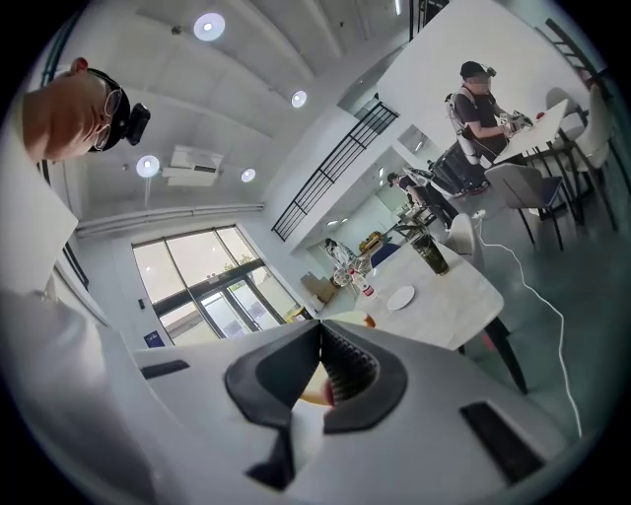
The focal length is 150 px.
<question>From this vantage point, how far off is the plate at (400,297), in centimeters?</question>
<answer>65.4</answer>
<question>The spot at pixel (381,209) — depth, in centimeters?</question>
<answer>594.0</answer>
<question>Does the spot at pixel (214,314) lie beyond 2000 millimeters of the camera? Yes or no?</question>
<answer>Yes</answer>
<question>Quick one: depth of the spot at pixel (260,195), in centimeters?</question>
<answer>587.2</answer>
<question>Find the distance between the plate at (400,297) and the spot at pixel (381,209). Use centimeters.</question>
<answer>603.9</answer>
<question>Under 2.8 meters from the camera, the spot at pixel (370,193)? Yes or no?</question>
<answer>No</answer>
